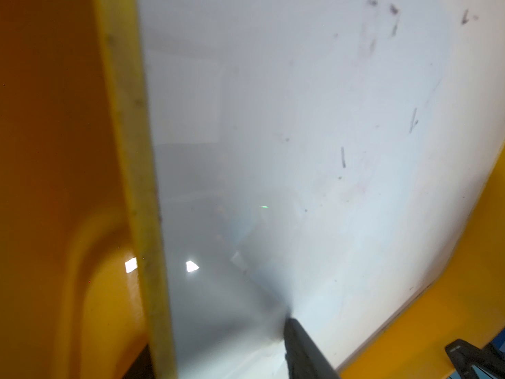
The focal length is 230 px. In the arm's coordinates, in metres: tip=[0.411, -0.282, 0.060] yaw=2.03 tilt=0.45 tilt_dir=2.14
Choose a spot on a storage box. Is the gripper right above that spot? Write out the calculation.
Storage box: pixel (496, 231)
Spot straight below the gripper: (231, 331)
Error right in the image ≈ 0.268 m
Error up in the image ≈ -0.025 m, ignoring height (the point only appears above the landing spot because of the viewpoint)
Image right, in the arm's axes = (cos(yaw), sin(yaw)) = (cos(2.03), sin(2.03)) = (-0.443, 0.896)
Image up, in the arm's axes = (-sin(yaw), cos(yaw)) = (-0.896, -0.443)
Move = error right × image right + error up × image up = 0.268 × (-0.443, 0.896) + (-0.025) × (-0.896, -0.443) = (-0.096, 0.251) m
Target = tip + move = (0.411, -0.282) + (-0.096, 0.251) = (0.315, -0.031) m
Length of the move = √((-0.096)² + 0.251²) = 0.269 m
Lined up (within 0.02 m)? 0.269 ≥ 0.02, so no
